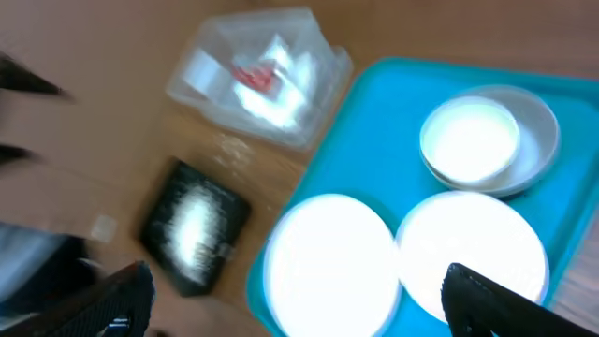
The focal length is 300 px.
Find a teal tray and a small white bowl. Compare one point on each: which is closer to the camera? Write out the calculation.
Teal tray: pixel (367, 165), depth ≈ 41.3 cm
Small white bowl: pixel (469, 131), depth ≈ 26.4 cm
Depths: 26.4 < 41.3
Answer: small white bowl
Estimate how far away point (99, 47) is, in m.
0.713
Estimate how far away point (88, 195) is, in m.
0.791
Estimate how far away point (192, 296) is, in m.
0.494
